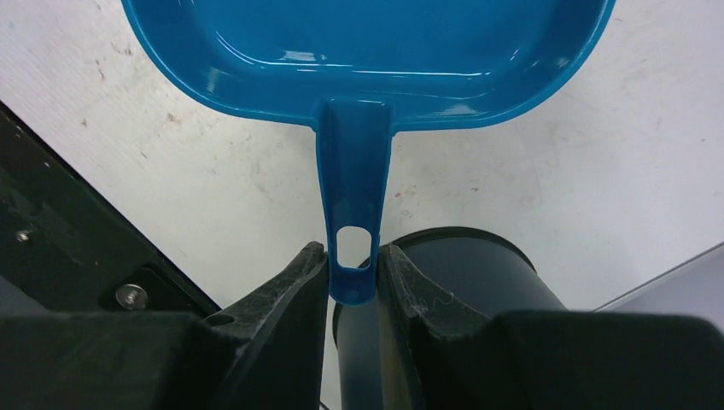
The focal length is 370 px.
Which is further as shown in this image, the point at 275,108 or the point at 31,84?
the point at 31,84

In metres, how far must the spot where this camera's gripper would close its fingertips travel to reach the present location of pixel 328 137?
0.058

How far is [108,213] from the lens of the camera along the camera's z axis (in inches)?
13.08

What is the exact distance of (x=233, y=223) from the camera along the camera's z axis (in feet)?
1.140

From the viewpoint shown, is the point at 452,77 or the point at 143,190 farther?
the point at 143,190

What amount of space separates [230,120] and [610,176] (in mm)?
363

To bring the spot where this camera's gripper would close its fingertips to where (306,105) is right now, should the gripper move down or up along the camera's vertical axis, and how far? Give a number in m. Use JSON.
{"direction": "up", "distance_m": 0.045}

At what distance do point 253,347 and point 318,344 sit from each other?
67 millimetres

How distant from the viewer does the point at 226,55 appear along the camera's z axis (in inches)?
4.25

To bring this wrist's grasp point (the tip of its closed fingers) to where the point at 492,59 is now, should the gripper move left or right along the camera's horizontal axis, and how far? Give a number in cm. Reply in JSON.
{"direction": "right", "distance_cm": 4.2}

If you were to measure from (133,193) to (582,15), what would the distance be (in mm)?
351

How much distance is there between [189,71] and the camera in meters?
0.099

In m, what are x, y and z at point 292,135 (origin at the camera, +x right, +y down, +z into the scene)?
(-0.058, -0.059, 0.320)

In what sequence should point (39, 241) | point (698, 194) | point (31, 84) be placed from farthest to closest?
point (698, 194), point (39, 241), point (31, 84)

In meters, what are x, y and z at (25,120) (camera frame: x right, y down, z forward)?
(-0.269, -0.067, 0.295)

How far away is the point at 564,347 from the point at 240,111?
0.091 m

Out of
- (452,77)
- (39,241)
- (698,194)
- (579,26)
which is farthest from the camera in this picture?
(698,194)

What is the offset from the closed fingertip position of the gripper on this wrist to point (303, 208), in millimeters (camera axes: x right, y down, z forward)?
(-49, -14, 199)

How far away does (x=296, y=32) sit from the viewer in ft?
0.352

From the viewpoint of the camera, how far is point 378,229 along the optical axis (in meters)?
0.126

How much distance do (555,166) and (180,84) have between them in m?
0.348

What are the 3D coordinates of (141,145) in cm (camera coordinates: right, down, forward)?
(-18.5, -5.0, 31.1)

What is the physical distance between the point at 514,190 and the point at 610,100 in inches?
4.53

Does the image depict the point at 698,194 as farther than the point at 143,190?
Yes

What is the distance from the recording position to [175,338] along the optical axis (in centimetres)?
3.5

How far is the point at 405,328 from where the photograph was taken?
75mm

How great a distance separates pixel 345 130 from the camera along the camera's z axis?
0.345 feet
